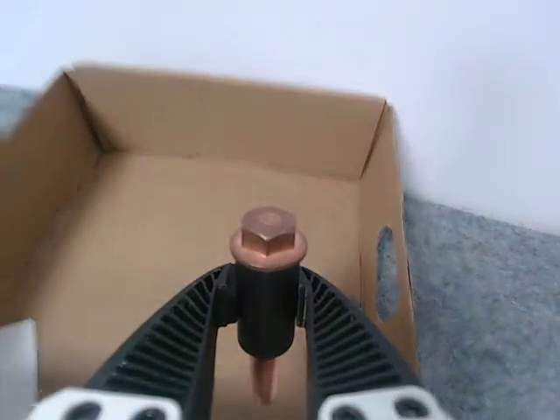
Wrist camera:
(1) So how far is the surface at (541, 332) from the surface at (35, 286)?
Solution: I get 275 mm.
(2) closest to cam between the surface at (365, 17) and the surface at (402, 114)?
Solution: The nearer one is the surface at (365, 17).
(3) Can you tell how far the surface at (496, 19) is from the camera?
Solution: I'd estimate 183 mm.
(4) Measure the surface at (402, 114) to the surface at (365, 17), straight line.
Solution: I get 61 mm.
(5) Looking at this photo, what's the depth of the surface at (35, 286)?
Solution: Close to 208 mm.
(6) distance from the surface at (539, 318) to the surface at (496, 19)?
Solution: 162 mm or so.
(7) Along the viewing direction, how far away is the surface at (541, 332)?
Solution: The depth is 220 mm.
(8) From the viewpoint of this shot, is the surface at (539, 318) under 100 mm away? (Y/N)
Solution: N.
